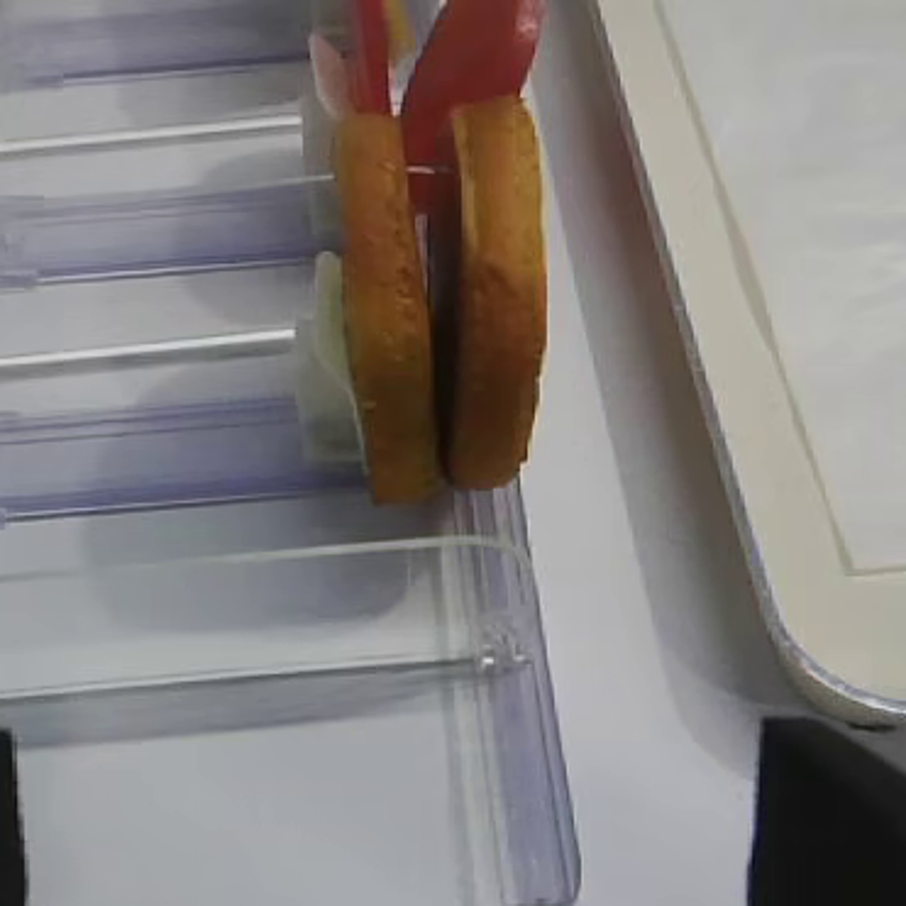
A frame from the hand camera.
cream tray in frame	yes
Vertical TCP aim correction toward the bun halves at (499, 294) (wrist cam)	up
